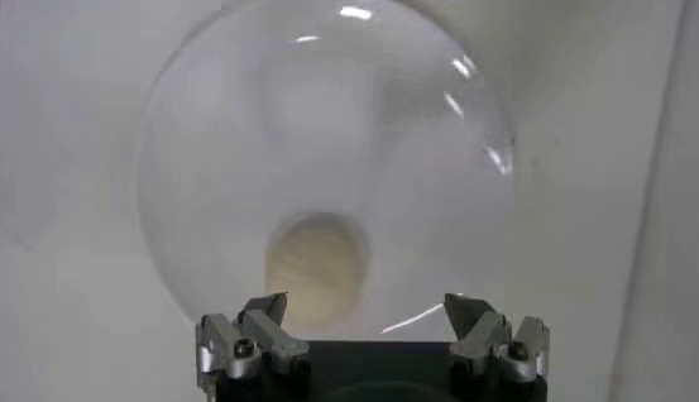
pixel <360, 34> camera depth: 0.356 m.
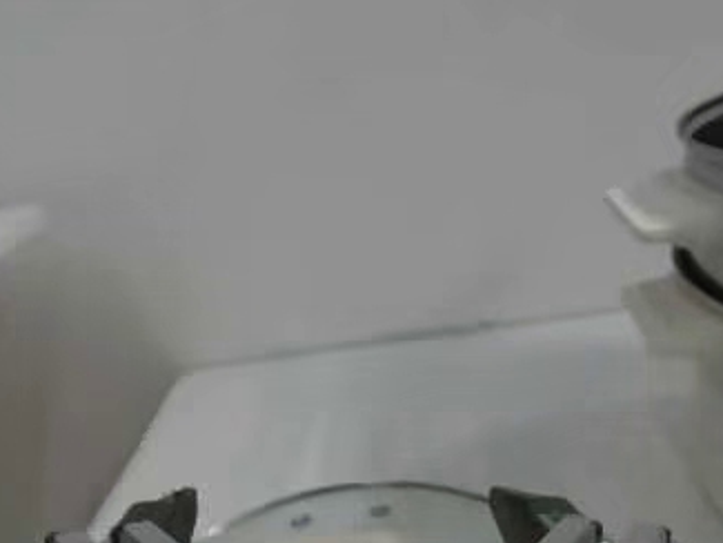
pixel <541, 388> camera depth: 0.607 m.
